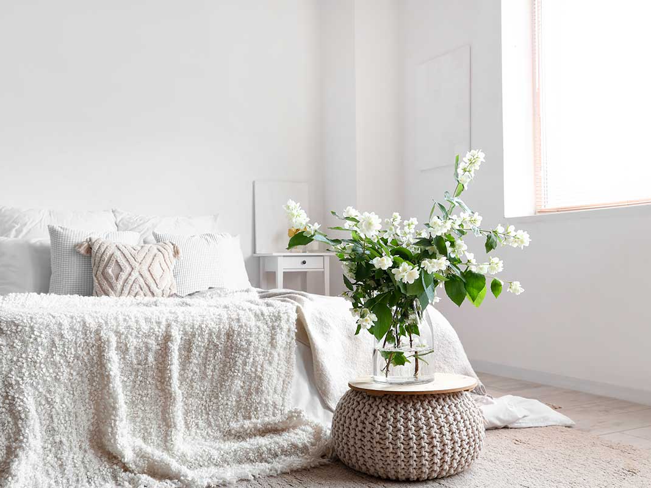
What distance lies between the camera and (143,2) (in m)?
4.43

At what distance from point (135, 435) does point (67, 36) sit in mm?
3034

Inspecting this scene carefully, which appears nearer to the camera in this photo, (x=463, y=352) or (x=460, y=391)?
(x=460, y=391)

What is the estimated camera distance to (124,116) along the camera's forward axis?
434cm

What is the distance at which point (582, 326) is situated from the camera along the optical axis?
340 cm

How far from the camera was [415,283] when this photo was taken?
1.86 metres

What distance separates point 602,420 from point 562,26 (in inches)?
87.4

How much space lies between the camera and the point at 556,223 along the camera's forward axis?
140 inches

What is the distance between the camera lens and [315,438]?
2.26 meters

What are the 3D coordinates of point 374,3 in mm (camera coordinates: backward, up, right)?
(-4852, 1785, 367)

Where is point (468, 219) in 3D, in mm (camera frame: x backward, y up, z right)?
(-1927, 71, 421)

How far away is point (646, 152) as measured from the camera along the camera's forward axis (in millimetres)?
3228

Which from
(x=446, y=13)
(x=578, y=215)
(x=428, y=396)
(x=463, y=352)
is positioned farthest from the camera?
(x=446, y=13)

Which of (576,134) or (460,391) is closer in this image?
(460,391)

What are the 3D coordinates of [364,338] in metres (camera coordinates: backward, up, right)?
(-2.61, -0.38, 0.16)

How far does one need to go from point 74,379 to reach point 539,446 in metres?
1.61

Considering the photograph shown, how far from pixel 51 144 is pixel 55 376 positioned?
2546 mm

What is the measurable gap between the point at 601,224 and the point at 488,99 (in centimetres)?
113

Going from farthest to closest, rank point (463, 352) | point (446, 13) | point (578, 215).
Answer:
point (446, 13), point (578, 215), point (463, 352)

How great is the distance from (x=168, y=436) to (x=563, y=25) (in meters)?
3.09

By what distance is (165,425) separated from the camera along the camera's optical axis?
6.96ft

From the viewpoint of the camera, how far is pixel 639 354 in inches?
123

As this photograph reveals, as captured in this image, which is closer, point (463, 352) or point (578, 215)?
point (463, 352)
